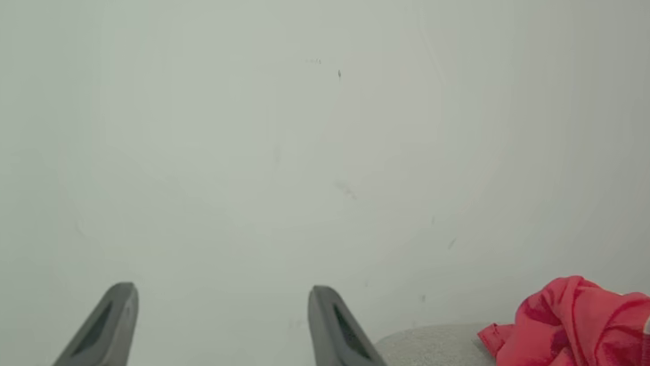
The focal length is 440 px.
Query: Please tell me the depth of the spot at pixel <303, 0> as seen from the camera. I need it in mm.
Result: 617 millimetres or so.
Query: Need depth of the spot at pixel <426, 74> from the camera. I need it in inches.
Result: It's roughly 26 inches from the lens.
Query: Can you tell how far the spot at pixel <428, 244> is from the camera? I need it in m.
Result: That's 0.71 metres.
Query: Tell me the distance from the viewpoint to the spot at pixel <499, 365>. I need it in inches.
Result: Approximately 14 inches.
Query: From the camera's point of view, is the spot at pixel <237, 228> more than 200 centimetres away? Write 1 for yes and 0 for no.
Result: 0
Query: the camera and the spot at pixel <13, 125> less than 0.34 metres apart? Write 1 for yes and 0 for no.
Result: 0
